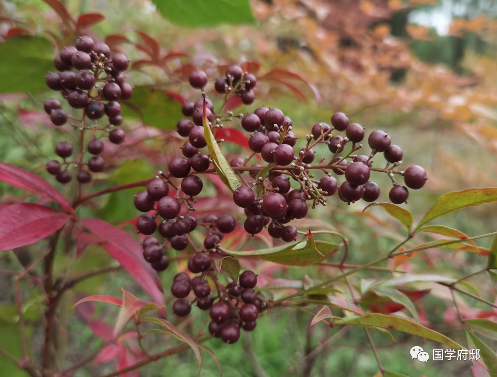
is the green leaf seen at (x=398, y=326) nearer to camera compared to the red leaf seen at (x=233, y=136)
True or false?
true

Which of these two is further from the camera: point (x=246, y=314), point (x=177, y=2)? Answer in a sentence.
That would be point (x=177, y=2).

How far does the drooping berry bunch seen at (x=89, y=96) lie from the point of view of this shot? Answer in a sentence.
It's 176 millimetres away.

